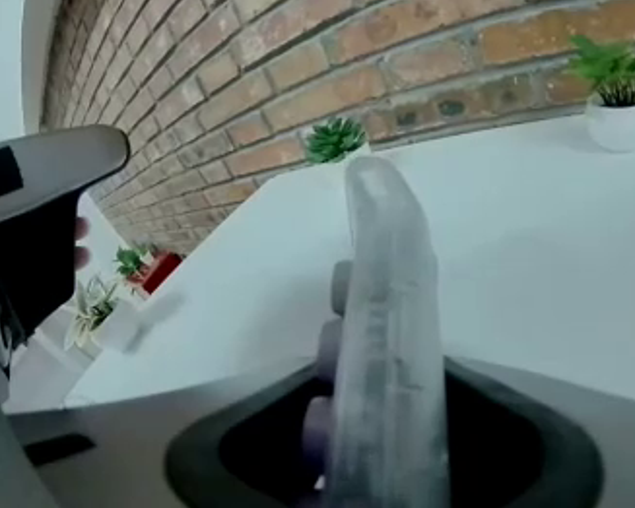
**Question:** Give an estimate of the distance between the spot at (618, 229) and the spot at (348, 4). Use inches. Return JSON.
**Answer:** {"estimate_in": 14.1}

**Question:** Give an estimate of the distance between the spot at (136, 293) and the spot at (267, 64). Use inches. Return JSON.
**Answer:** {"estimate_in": 54.3}

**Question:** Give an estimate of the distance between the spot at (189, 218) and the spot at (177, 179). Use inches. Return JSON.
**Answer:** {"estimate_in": 6.4}

